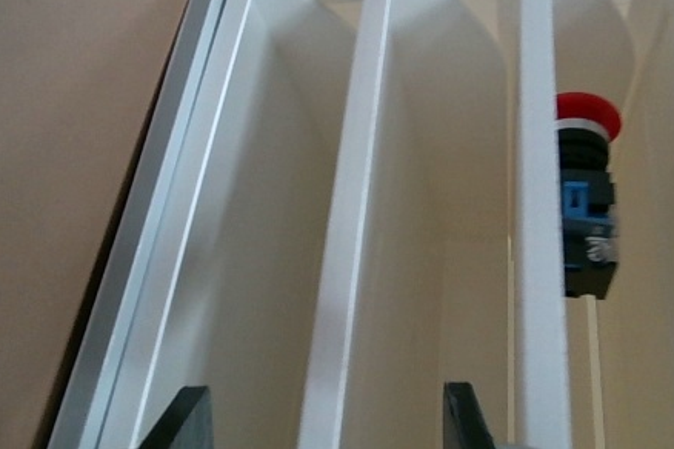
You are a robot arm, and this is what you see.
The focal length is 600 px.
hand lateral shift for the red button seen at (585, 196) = right by 9.0 cm
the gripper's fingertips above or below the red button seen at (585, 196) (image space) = below
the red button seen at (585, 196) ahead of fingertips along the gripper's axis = 5.8 cm
